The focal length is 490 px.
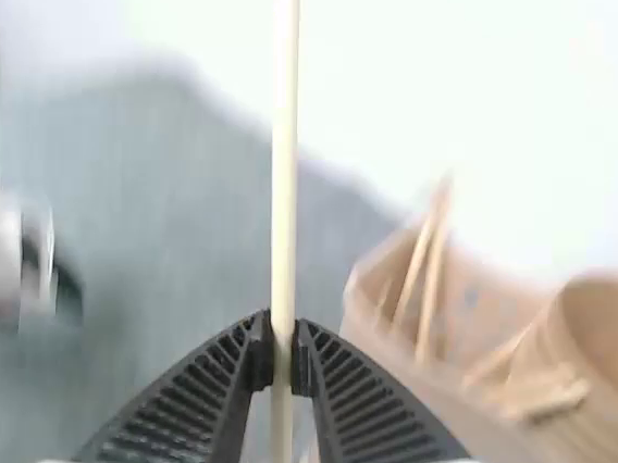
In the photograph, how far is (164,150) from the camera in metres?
0.520

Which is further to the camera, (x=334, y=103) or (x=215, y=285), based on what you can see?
(x=334, y=103)

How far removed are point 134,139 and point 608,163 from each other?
447 millimetres

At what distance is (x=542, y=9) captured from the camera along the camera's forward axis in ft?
1.209

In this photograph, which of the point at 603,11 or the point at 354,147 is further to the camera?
the point at 354,147

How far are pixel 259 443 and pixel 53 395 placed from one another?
0.132 m

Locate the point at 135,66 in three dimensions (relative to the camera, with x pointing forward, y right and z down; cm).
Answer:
(65.0, -22.7, -21.6)

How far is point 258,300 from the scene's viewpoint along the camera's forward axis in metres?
0.391

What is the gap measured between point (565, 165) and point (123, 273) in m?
0.369

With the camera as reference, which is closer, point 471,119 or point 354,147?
point 471,119

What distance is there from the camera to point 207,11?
1.935 feet

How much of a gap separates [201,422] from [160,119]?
0.529 m

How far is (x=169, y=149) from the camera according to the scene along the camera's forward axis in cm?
52.3

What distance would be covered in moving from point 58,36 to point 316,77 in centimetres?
49.0

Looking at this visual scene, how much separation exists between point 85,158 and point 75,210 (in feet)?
0.257

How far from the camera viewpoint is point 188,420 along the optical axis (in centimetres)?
8.6

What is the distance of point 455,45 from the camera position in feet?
1.382

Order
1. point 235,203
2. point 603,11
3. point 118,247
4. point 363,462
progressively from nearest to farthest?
point 363,462 → point 603,11 → point 118,247 → point 235,203

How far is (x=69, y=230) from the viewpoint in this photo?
41.3 cm

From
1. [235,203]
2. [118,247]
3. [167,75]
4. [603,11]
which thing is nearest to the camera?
[603,11]

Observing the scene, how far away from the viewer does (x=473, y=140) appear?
0.446 meters

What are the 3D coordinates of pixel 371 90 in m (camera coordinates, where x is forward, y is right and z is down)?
(0.493, 0.063, -0.142)

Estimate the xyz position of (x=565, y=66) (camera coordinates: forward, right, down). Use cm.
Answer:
(37.4, 19.7, -12.7)
